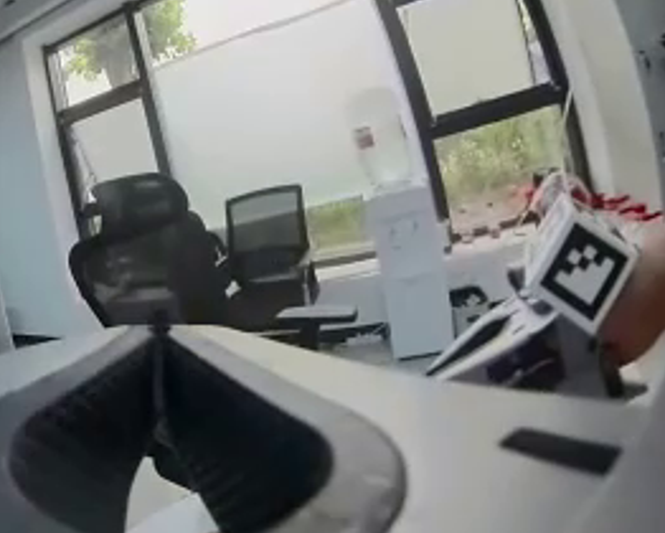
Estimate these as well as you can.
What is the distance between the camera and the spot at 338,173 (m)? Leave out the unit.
2.54
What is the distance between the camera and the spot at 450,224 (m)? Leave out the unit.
2.46
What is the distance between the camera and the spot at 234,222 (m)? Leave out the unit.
2.27
